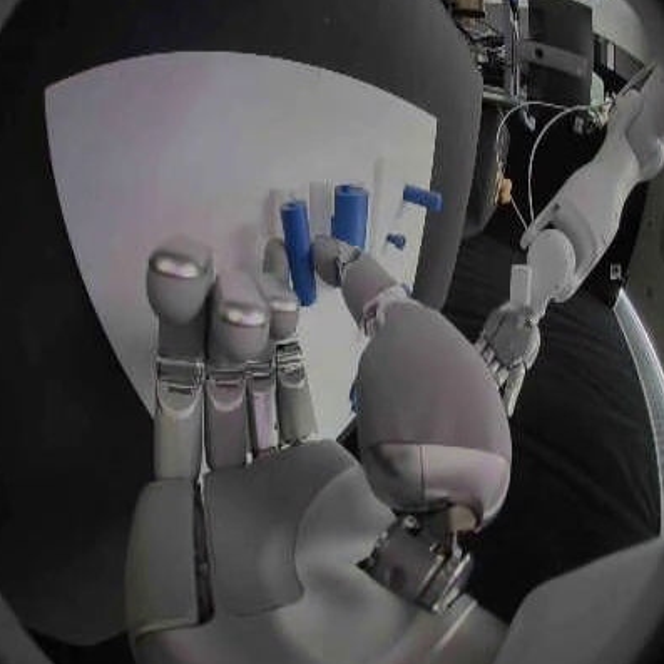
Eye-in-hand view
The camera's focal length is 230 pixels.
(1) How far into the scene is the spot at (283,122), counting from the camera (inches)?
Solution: The camera is 4 in from the spot at (283,122).
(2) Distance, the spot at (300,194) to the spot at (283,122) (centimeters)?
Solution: Close to 4 cm.
